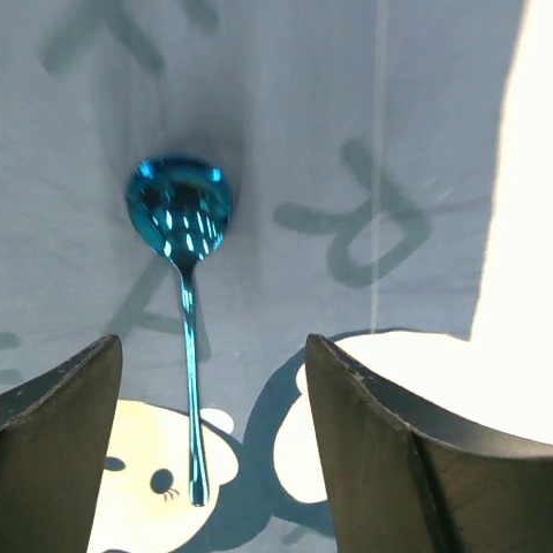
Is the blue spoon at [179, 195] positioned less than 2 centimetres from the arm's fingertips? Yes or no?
no
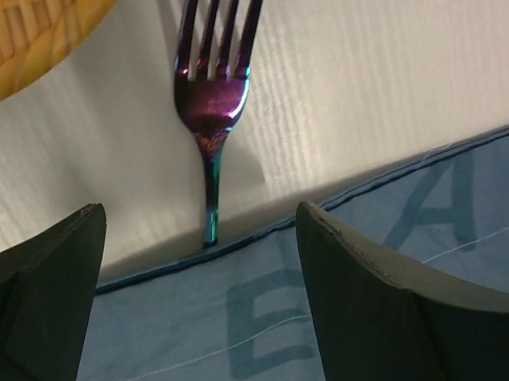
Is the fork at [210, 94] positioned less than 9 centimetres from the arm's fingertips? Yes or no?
yes
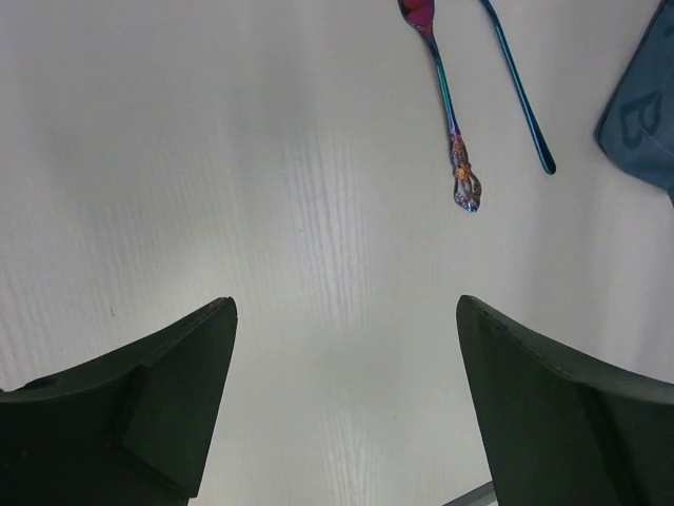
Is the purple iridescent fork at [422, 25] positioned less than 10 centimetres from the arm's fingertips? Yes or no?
no
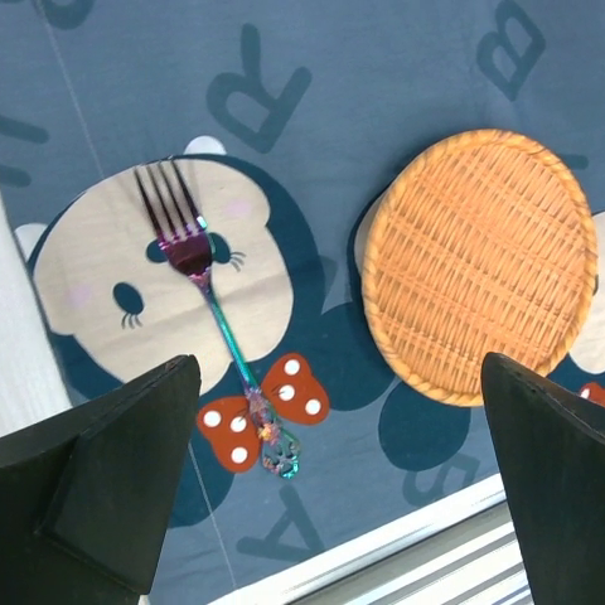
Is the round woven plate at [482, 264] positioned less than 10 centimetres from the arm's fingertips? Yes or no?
no
